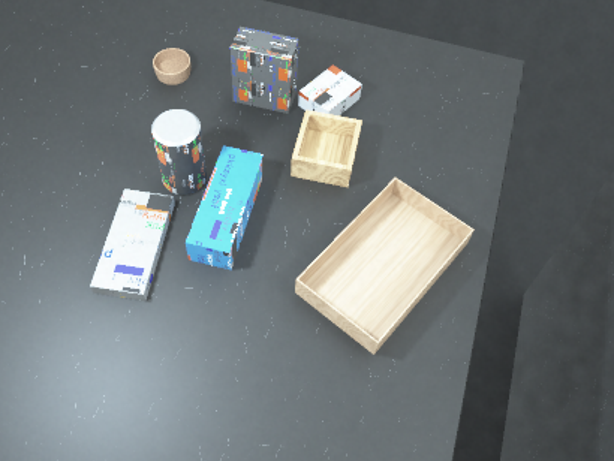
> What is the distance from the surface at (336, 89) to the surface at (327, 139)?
8.7 cm
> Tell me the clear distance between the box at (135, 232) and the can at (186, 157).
1.5 cm
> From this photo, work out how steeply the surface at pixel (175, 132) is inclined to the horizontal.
0°
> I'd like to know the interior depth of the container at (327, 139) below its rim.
3.6 cm
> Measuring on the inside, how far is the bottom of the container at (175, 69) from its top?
2.0 cm
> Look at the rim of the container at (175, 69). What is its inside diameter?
5.7 cm
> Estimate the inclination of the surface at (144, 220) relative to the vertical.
90°
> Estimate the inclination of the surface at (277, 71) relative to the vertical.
0°
